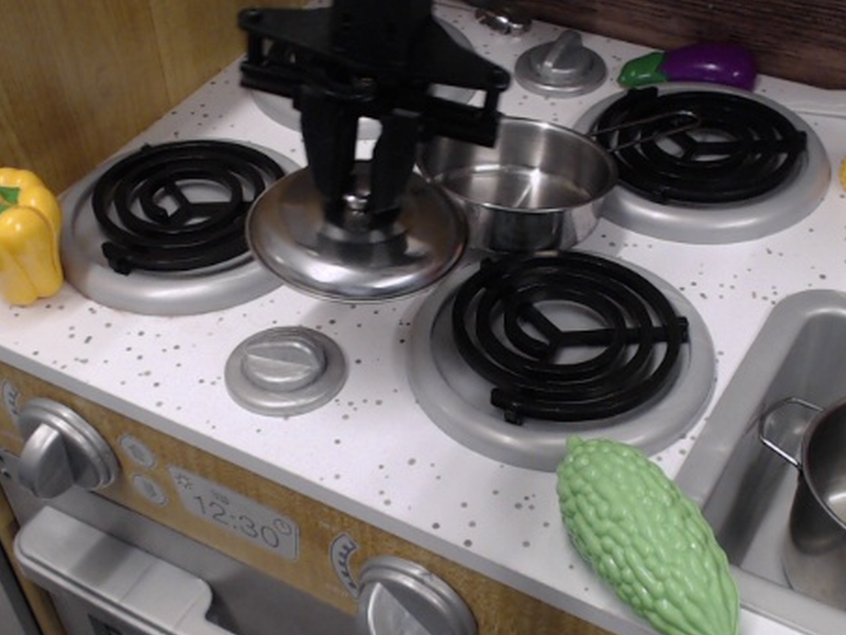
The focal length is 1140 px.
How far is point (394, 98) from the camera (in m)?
0.43
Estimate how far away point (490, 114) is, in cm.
42.6
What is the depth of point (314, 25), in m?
0.42
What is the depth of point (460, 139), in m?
0.43
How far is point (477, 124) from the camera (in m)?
0.43
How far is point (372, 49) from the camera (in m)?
0.41
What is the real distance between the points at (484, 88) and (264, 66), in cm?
8.7
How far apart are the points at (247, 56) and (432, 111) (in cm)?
7.5
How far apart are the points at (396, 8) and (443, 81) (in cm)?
3.2
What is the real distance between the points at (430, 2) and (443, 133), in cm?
4.9
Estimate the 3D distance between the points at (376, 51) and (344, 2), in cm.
2.0
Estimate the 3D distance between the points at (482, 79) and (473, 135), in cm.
2.3
